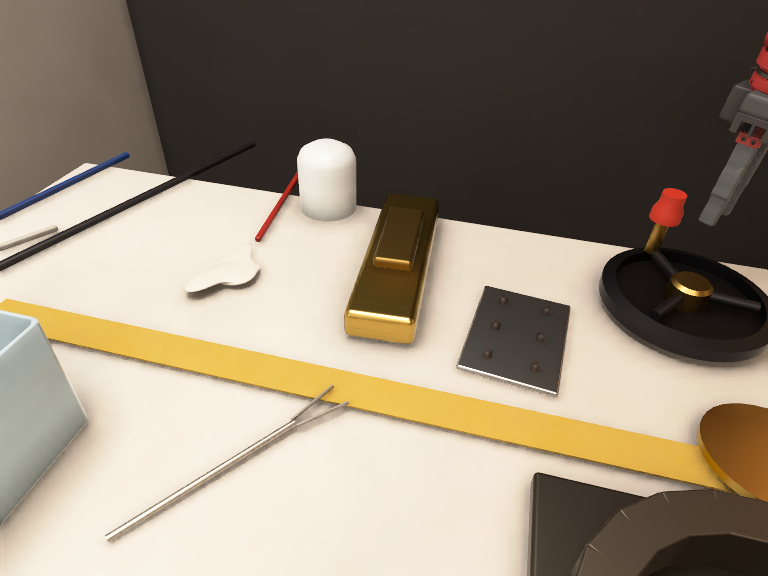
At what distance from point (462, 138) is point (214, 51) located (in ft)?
2.571

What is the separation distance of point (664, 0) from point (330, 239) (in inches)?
42.75

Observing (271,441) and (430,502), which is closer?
(430,502)

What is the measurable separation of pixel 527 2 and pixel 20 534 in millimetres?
1419

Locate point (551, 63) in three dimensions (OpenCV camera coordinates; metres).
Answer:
(0.435, -0.583, 1.379)

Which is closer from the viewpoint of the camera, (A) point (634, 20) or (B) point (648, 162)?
(A) point (634, 20)

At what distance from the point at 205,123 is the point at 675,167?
1.431 meters

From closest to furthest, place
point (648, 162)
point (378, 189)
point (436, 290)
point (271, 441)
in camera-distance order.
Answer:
point (271, 441) < point (436, 290) < point (648, 162) < point (378, 189)

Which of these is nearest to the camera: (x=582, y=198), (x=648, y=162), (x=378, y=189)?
(x=648, y=162)

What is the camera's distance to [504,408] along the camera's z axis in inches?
19.15

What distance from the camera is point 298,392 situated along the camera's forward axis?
1.619ft

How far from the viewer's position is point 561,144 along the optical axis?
1499 mm

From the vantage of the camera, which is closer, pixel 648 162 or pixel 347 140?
pixel 648 162

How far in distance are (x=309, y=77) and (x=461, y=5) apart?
0.477m

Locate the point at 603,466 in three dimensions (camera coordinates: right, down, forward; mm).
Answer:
(186, 151, 449)

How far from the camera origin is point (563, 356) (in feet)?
1.777

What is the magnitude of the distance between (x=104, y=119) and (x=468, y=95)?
1.059 metres

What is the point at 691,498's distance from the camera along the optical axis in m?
0.360

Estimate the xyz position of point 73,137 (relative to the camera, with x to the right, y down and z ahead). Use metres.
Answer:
(-0.853, -0.413, 1.459)

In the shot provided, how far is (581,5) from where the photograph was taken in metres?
1.285

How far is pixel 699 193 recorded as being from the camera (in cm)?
148.7

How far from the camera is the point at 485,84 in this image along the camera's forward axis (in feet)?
4.761

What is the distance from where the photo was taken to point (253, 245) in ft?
2.255
